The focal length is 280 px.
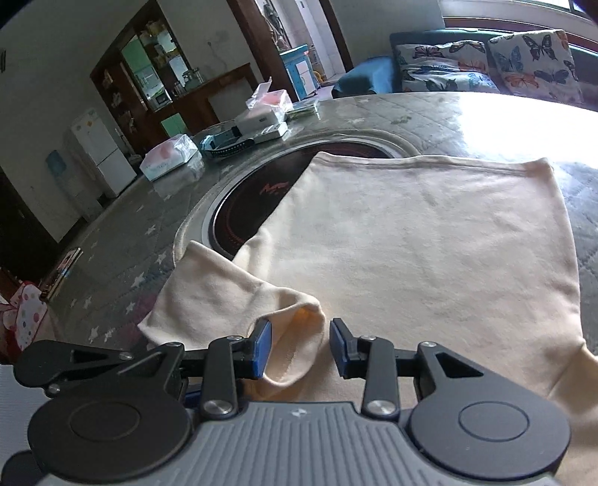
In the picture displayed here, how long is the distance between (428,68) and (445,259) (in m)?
1.71

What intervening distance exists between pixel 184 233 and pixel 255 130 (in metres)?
0.28

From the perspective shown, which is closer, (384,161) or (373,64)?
(384,161)

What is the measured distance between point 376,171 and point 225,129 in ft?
1.83

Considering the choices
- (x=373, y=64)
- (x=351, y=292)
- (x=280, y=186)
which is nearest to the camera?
(x=351, y=292)

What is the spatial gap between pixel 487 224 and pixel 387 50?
81.07 inches

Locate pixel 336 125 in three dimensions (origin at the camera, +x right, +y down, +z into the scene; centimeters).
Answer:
(6.3, -22.5, 42.6)

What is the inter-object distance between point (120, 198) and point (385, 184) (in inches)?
27.94

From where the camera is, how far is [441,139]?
0.29 meters

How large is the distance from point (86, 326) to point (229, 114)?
270.0 cm

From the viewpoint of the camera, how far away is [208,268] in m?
0.23

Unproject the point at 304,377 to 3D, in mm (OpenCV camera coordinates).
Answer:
(3, 64, 141)

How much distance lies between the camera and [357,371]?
0.293 feet

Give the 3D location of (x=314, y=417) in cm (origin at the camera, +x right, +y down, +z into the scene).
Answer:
(0.3, 3.5, 5.4)

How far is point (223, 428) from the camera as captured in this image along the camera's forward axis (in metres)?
0.05

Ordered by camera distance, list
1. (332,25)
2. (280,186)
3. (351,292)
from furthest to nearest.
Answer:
(332,25) → (280,186) → (351,292)

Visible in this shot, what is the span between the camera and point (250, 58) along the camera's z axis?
2.06 meters

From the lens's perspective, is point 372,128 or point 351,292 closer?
point 351,292

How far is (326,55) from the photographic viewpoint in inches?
140.70

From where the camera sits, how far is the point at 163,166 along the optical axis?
0.58 metres

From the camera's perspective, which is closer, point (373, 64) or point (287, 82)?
point (373, 64)

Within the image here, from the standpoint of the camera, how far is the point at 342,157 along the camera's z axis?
0.33 meters

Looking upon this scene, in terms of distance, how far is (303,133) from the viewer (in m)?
0.45
